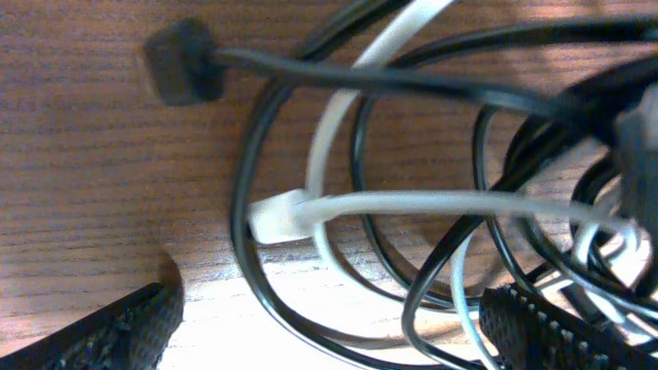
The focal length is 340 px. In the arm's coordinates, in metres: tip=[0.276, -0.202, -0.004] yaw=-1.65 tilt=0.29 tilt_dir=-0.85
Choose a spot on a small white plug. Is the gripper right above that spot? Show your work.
Small white plug: at (275, 226)
Where the gripper would land: (322, 285)
Error right in the image ≈ -0.014 m
Error up in the image ≈ 0.022 m
Image right, in the arm's axes = (cos(yaw), sin(yaw)) = (cos(-1.65), sin(-1.65)) = (-0.079, -0.997)
Image up, in the arm's axes = (-sin(yaw), cos(yaw)) = (0.997, -0.079)
Move = error right × image right + error up × image up = -0.014 × (-0.079, -0.997) + 0.022 × (0.997, -0.079) = (0.023, 0.012) m
New position = tip + move = (0.276, -0.202) + (0.023, 0.012) = (0.299, -0.190) m
Length of the move = √(0.023² + 0.012²) = 0.026 m
Lined up (within 0.02 m)? 0.026 ≥ 0.02, so no
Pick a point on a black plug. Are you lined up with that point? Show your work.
Black plug: at (177, 50)
Where the gripper would land: (322, 285)
Error right in the image ≈ -0.035 m
Error up in the image ≈ 0.067 m
Image right, in the arm's axes = (cos(yaw), sin(yaw)) = (cos(-1.65), sin(-1.65)) = (-0.079, -0.997)
Image up, in the arm's axes = (-sin(yaw), cos(yaw)) = (0.997, -0.079)
Move = error right × image right + error up × image up = -0.035 × (-0.079, -0.997) + 0.067 × (0.997, -0.079) = (0.070, 0.030) m
New position = tip + move = (0.276, -0.202) + (0.070, 0.030) = (0.346, -0.172) m
Length of the move = √(0.070² + 0.030²) = 0.076 m
Lined up (within 0.02 m)? 0.076 ≥ 0.02, so no
